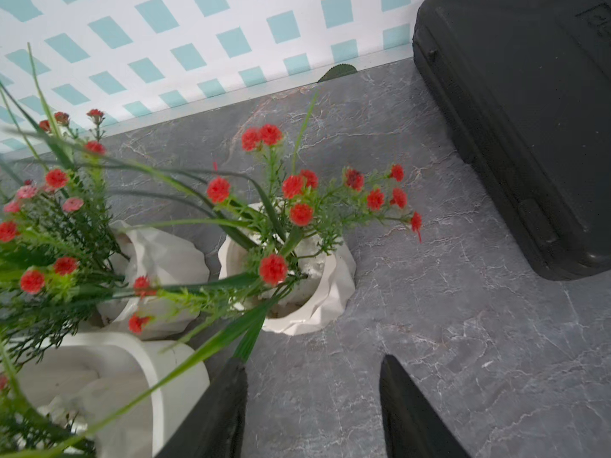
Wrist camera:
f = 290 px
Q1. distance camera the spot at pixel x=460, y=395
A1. ~20.8 centimetres

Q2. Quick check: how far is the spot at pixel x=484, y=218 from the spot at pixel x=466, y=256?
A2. ~3.4 centimetres

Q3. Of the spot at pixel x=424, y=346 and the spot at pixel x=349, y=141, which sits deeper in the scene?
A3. the spot at pixel x=349, y=141

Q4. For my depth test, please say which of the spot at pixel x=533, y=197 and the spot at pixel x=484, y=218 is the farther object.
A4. the spot at pixel x=484, y=218

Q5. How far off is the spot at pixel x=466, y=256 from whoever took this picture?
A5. ~23.0 centimetres

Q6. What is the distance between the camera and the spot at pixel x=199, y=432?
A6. ~6.7 centimetres

